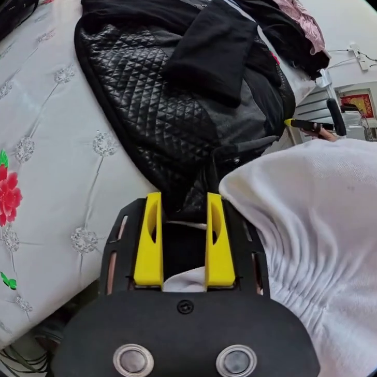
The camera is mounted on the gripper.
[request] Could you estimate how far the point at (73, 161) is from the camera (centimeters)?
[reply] Approx. 15.3 cm
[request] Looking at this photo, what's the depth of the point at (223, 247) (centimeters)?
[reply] Approx. 7.6 cm
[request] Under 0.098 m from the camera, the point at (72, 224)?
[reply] No
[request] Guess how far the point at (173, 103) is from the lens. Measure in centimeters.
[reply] Approx. 19.8 cm
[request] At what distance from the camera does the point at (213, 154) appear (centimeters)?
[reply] Approx. 22.2 cm
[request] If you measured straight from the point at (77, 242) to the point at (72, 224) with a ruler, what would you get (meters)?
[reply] Approx. 0.026 m
